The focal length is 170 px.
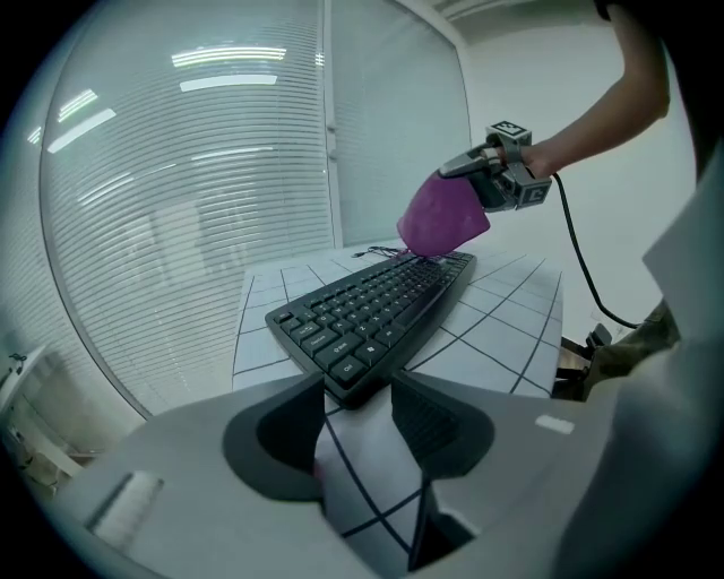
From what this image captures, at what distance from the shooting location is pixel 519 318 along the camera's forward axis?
172 mm

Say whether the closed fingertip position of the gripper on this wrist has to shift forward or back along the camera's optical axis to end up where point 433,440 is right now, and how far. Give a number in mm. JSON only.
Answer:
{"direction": "back", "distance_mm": 54}

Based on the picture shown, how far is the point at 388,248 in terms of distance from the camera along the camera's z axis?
56.8 cm

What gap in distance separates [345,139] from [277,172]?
0.28 meters

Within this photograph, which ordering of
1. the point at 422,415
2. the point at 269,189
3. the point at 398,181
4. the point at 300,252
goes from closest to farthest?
the point at 422,415, the point at 269,189, the point at 300,252, the point at 398,181

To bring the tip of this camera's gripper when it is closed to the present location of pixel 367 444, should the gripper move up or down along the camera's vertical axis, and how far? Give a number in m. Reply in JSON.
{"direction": "down", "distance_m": 0.037}

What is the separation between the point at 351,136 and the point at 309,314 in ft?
2.22

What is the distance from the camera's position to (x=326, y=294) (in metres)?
0.21

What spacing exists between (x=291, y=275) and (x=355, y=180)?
1.496ft

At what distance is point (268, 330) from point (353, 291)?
4.54 inches

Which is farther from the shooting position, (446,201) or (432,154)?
(432,154)

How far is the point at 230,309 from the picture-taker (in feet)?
1.61

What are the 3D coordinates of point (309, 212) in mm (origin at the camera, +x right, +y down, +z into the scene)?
(-178, -262, 533)

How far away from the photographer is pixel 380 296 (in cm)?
20.6

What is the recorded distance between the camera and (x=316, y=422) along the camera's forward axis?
0.08 metres

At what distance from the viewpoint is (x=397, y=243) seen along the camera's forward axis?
64.1cm

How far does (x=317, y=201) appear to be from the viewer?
535mm

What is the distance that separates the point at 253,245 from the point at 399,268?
1.494ft

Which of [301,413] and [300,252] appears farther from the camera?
[300,252]

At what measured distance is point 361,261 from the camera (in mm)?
430

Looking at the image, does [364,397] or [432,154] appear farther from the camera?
[432,154]

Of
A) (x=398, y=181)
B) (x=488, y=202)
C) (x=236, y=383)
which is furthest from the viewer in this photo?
(x=398, y=181)

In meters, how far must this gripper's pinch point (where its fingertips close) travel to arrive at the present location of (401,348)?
0.03

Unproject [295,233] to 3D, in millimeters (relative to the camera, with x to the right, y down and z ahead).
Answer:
(-221, -187, 534)

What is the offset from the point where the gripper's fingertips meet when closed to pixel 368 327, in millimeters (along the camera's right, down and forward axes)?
(-2, -19, 42)

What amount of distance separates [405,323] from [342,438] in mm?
106

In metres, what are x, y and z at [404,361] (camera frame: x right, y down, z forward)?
(0.034, 0.058, 0.130)
